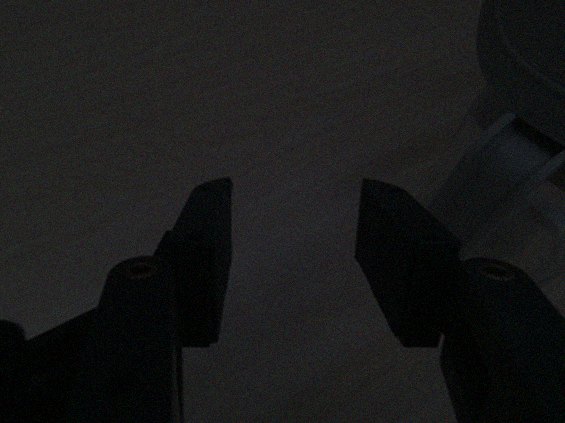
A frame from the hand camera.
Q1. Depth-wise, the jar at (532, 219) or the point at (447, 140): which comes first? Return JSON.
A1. {"estimate": "jar at (532, 219)"}

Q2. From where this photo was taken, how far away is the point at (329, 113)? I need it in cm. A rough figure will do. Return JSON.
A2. {"estimate_cm": 26}

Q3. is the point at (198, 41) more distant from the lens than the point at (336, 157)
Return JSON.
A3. {"estimate": true}

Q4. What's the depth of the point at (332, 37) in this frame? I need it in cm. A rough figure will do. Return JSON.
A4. {"estimate_cm": 32}

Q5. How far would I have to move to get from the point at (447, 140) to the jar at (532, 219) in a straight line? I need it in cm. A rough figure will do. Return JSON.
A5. {"estimate_cm": 12}

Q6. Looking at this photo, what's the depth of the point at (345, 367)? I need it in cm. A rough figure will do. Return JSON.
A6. {"estimate_cm": 16}

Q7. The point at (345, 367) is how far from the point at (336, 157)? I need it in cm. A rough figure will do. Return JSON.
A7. {"estimate_cm": 12}

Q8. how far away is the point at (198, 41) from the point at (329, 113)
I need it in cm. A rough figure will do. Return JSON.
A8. {"estimate_cm": 13}

